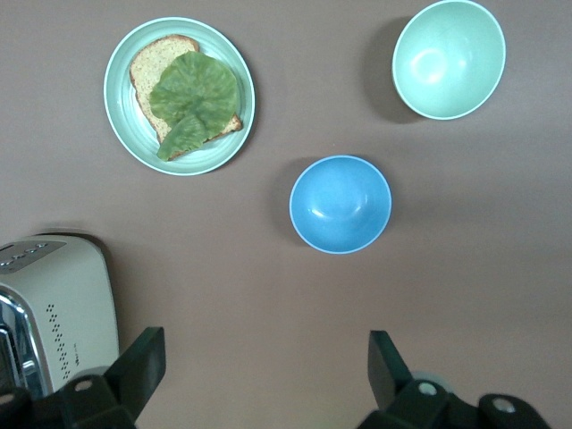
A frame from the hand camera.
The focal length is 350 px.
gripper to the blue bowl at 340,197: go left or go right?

right

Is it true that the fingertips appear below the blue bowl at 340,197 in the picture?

yes

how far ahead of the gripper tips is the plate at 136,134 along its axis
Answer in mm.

322 mm

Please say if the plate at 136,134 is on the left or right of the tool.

left

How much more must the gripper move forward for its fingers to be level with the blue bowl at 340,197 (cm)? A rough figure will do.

34 cm

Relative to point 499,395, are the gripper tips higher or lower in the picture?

higher

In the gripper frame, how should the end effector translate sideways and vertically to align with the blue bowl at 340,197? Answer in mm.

84 mm right and 63 mm up

